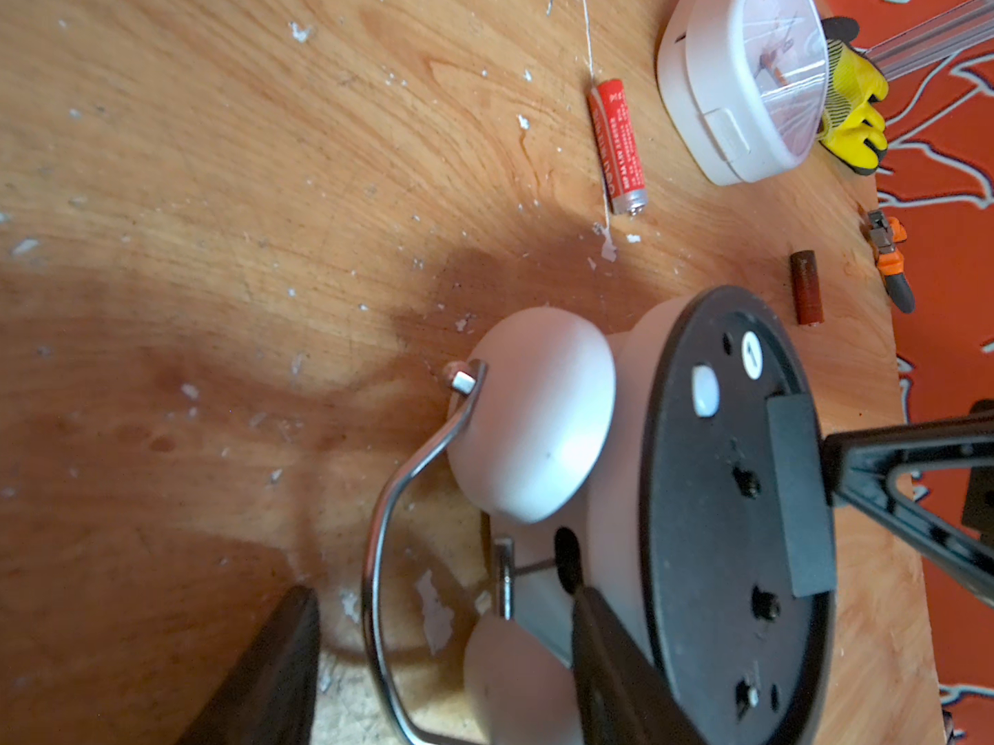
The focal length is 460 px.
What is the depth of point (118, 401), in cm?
8.4
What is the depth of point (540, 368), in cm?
9.4
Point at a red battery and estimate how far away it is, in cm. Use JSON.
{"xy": [619, 147], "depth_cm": 18.2}
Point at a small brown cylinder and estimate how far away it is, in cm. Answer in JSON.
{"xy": [805, 288], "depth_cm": 31.8}
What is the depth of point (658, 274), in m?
0.21
